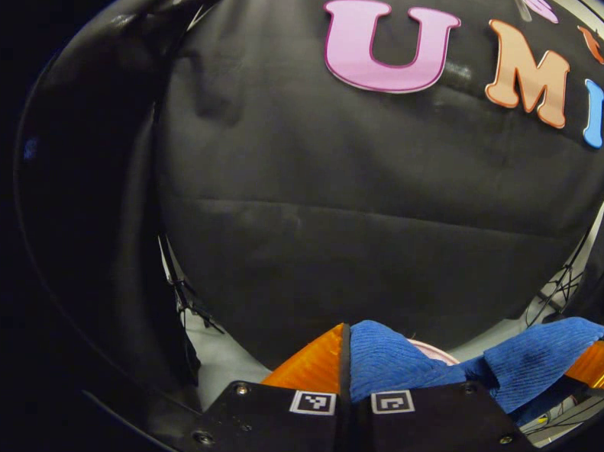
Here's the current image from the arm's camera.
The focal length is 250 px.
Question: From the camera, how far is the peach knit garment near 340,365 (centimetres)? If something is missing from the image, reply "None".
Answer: None

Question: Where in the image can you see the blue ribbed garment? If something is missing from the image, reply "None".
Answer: 393,366

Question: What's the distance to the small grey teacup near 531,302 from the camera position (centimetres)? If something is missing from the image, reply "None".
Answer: None

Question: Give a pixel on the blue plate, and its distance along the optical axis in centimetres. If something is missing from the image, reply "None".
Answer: None

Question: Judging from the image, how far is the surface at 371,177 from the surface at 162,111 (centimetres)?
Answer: Looks like 50.4 centimetres.

